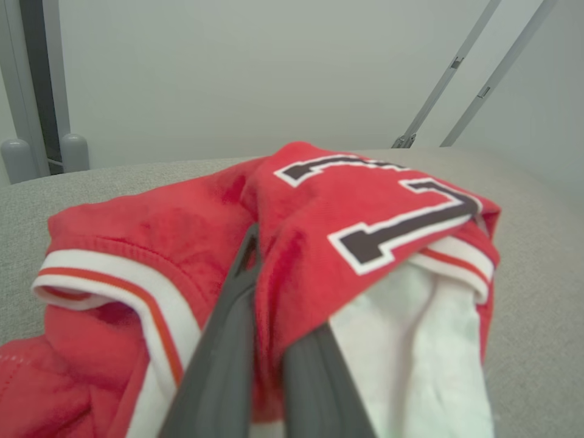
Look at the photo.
Q: Distance of point x=504, y=86 from the lens? Report lengths in m.
A: 0.869
Q: Tell me the distance from the viewpoint to point x=543, y=317. Report lengths in m.
A: 0.302
Q: Which has more distance from the camera: point x=513, y=387 or point x=359, y=67?
A: point x=359, y=67
Q: Answer this for the image: point x=280, y=101 closer to the camera than point x=31, y=257? Write 1 for yes and 0 for no.
A: 0
